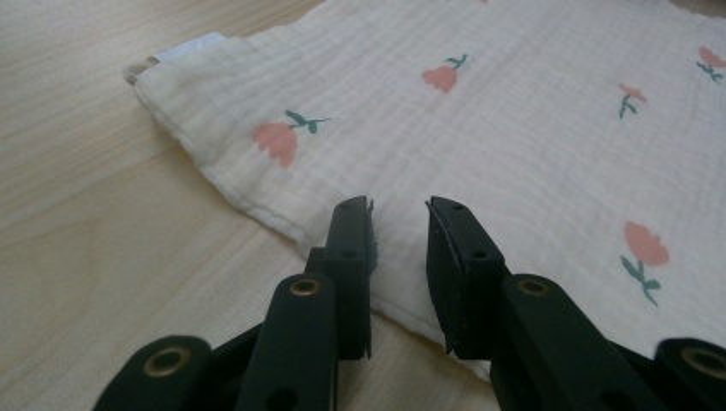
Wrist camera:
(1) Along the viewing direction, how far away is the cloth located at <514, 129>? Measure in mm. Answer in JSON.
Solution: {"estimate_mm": 157}
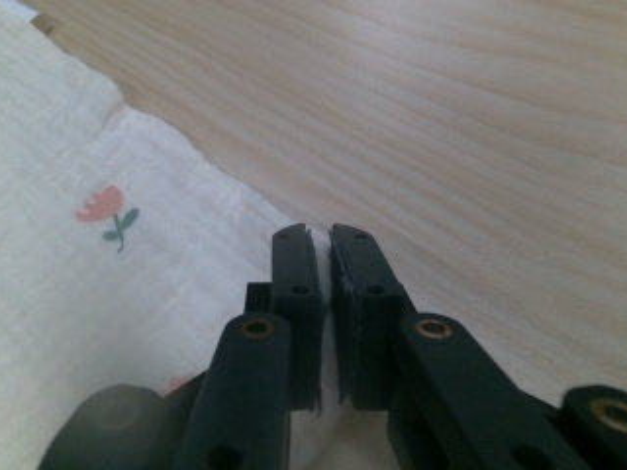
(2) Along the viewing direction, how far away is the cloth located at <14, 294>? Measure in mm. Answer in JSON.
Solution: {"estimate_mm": 127}
